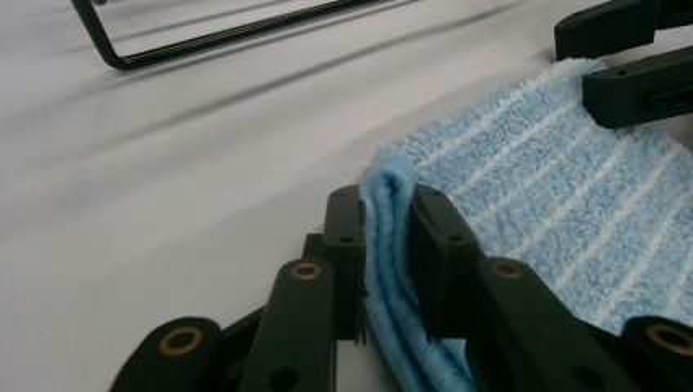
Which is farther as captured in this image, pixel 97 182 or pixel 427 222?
pixel 97 182

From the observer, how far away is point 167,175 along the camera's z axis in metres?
0.11

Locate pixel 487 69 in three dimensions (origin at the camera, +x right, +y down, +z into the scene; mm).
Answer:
(67, -61, 169)

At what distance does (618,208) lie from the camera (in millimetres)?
112

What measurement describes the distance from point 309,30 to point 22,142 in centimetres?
10.7

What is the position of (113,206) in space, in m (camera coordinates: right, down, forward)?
(-0.067, 0.003, 0.101)

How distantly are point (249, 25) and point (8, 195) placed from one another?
0.10 metres

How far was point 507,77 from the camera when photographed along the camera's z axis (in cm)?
17.0

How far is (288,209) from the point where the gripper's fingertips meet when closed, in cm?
2.9

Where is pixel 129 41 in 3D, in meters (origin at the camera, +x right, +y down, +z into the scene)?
(-0.077, -0.055, 0.125)

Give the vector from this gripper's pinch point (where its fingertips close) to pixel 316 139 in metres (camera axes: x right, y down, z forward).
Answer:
(-0.021, -0.028, 0.014)

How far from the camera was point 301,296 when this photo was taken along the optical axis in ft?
0.20

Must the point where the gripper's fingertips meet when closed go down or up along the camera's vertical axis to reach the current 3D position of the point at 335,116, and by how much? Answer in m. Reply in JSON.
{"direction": "up", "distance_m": 0.038}

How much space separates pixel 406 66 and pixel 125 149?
0.11 m

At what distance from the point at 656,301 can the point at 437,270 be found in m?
0.07

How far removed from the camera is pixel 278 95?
0.13 meters

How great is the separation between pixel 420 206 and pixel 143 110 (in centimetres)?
9.5

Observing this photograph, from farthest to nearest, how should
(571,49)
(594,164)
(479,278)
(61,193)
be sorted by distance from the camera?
(571,49), (594,164), (61,193), (479,278)

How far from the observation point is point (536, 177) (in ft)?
0.36

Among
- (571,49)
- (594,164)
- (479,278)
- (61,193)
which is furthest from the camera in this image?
(571,49)

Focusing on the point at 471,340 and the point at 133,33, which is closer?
the point at 471,340

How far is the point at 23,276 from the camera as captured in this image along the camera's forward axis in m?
0.09

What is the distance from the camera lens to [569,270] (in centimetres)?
9.6

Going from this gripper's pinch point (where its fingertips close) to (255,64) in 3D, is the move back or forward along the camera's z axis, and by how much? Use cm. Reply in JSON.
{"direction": "forward", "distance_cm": 2.2}

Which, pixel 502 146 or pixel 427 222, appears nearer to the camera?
pixel 427 222

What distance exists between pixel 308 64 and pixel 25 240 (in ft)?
0.35

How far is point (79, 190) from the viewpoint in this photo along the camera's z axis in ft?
0.33
